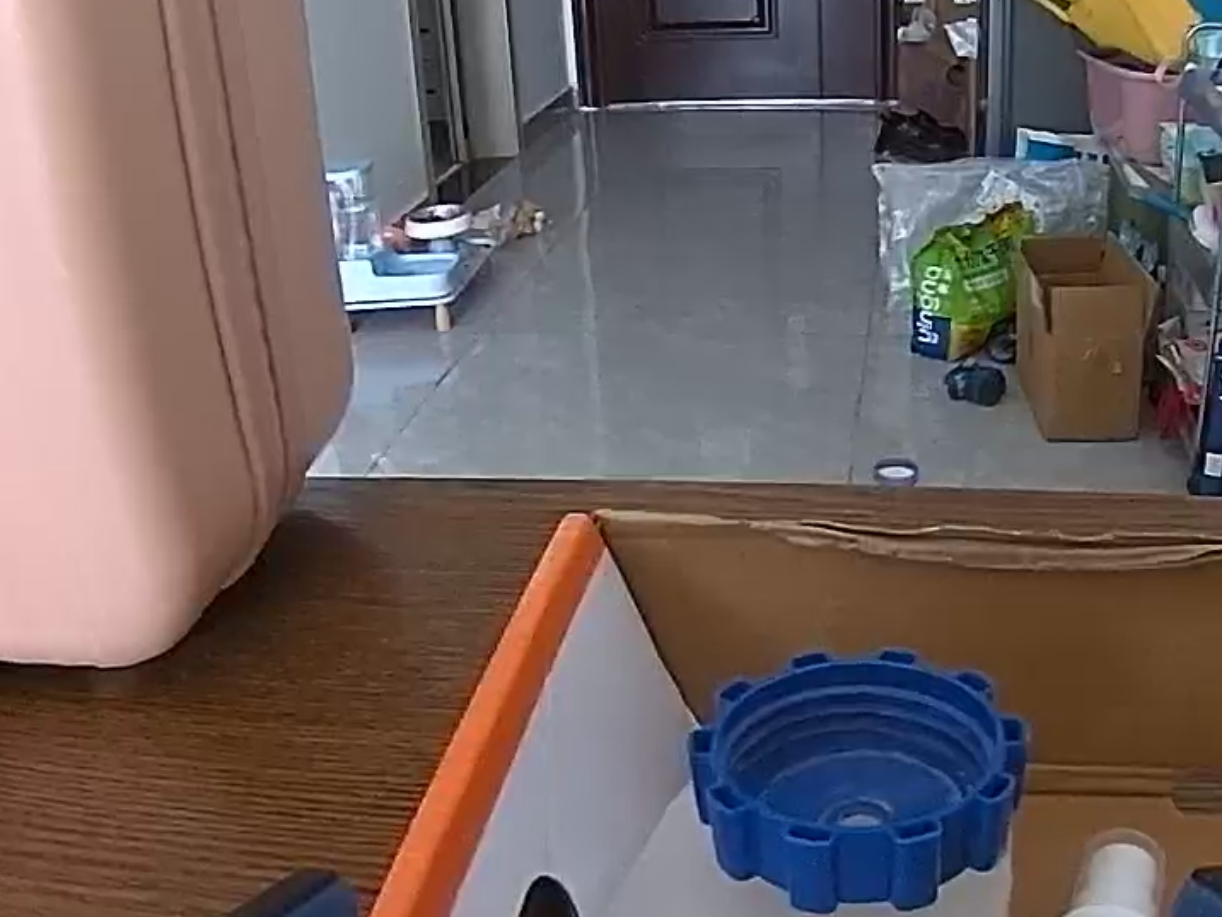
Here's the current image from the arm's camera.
[request] Would the blue cap at column 845, row 781 make it through a 2.8 inches-wide passage? (Y/N)
[reply] Y.
[request] What's the camera's distance to the blue cap at column 845, row 781?
[reply] ~8.1 inches.
